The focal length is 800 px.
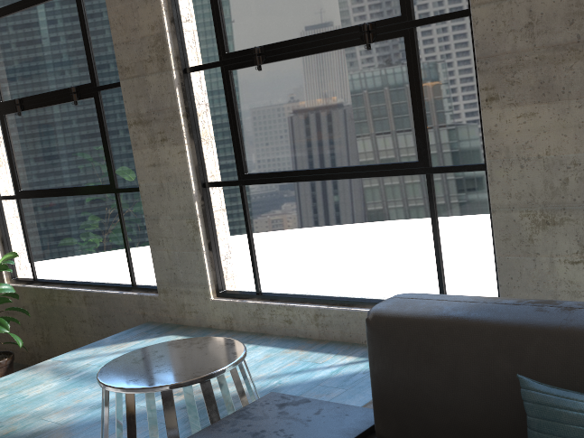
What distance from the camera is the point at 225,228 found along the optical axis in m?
4.41

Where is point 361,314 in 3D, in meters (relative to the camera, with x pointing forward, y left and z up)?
(3.82, -0.33, -0.46)

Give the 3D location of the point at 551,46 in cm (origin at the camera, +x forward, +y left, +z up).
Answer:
(297, -96, 64)

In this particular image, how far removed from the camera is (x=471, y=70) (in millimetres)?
3280

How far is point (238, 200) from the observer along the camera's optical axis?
430cm

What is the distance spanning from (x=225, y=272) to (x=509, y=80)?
2.02 meters

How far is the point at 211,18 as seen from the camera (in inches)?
164

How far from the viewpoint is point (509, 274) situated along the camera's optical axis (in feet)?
10.7

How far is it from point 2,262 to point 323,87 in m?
2.84

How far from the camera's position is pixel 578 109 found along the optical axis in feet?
9.69

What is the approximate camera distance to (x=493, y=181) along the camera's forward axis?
3.23 metres

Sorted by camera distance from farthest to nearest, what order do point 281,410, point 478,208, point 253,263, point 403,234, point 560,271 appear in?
point 253,263 → point 403,234 → point 478,208 → point 560,271 → point 281,410

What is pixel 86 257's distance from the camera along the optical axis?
5.35 metres

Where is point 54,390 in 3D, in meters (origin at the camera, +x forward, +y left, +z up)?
(3.83, 1.14, -0.82)

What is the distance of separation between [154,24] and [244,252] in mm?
1312

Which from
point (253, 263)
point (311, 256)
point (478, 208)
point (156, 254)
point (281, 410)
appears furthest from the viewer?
point (156, 254)

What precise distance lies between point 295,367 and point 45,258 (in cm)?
272

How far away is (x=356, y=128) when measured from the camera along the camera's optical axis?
3.71 metres

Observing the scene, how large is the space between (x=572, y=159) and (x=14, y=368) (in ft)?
14.9

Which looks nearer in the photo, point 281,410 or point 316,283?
point 281,410

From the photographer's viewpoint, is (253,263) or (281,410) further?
(253,263)

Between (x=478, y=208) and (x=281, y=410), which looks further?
(x=478, y=208)

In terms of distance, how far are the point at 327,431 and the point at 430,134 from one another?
6.04 ft
